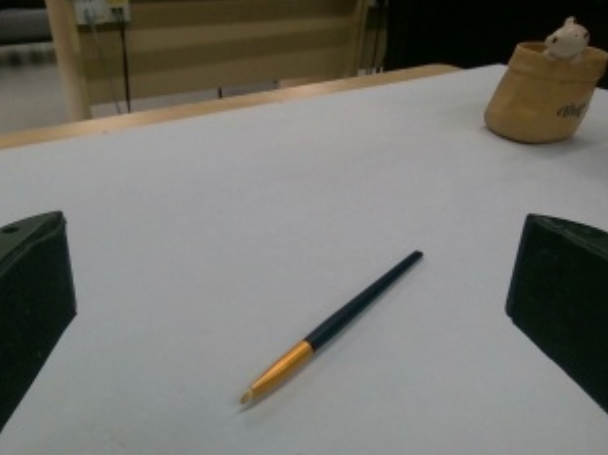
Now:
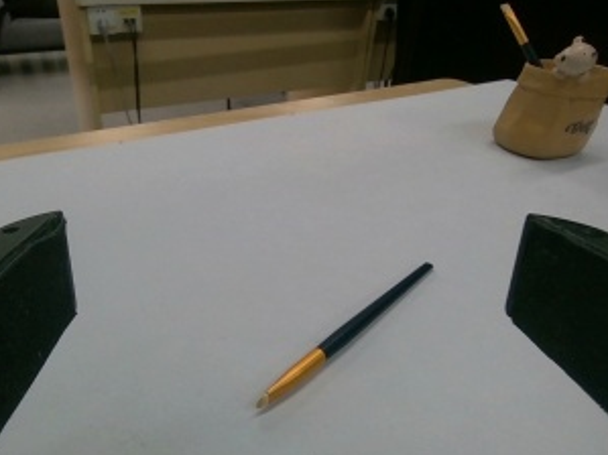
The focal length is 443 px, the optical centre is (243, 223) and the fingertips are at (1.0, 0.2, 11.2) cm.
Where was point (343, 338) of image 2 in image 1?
[330, 330]
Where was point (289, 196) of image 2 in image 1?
[279, 184]
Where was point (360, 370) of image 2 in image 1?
[348, 363]
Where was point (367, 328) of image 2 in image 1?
[355, 319]
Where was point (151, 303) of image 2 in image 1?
[138, 299]
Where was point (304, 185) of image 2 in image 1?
[293, 174]
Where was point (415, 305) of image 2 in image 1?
[405, 295]
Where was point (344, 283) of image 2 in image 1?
[333, 273]
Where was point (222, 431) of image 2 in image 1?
[205, 429]
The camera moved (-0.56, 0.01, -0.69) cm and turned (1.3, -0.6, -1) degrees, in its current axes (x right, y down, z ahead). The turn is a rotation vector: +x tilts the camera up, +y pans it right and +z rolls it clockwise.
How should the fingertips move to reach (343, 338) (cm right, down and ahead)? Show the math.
Same point in image 1: (330, 330)
Lens distortion: small, but the parallax is too slight for a reliable depth
Estimated depth ≈ 21.3 cm
Right of the camera = (x − centre x) × depth / focal length = (343 − 243) × 21.3 / 443 = 4.8 cm
Down from the camera = (y − centre y) × depth / focal length = (338 − 223) × 21.3 / 443 = 5.5 cm
Offset = (right, down, depth) − fingertips = (4.8, 5.5, 21.3) − (1.0, 0.2, 11.2) = (3.8, 5.3, 10.1) cm
Between the fingers? no
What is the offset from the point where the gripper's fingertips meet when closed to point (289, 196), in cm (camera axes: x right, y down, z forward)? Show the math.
Same point in image 1: (279, 184)
Lens distortion: small
Without the rotation = (279, 184) rotated by (-1.3, 0.6, 1) degrees = (284, 195)
Shift in x = 284 − 289 = -5 px, too small to triangulate
Estimated depth ≈ 34.6 cm
Right of the camera = (x − centre x) × depth / focal length = (289 − 243) × 34.6 / 443 = 3.6 cm
Down from the camera = (y − centre y) × depth / focal length = (196 − 223) × 34.6 / 443 = -2.1 cm
Offset = (right, down, depth) − fingertips = (3.6, -2.1, 34.6) − (1.0, 0.2, 11.2) = (2.6, -2.3, 23.4) cm
Between the fingers? no
